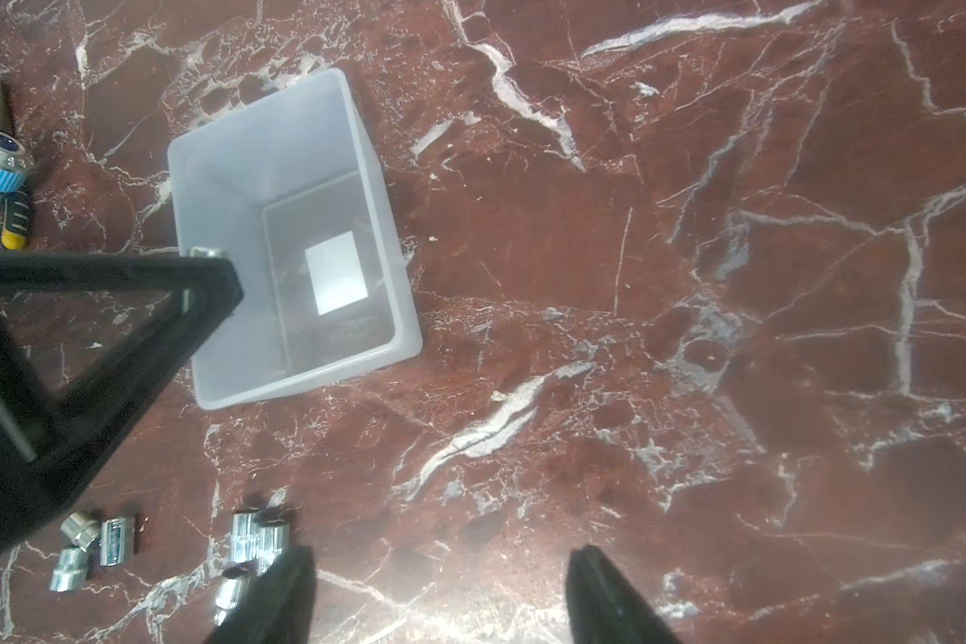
Prompt: Is the right half of the image free of the short socket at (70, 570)?
Response: yes

Prompt: Which direction, right or left, in the camera's frame, would you tell someone to slide the short socket so it sits level with the gripper side to side?
Response: right

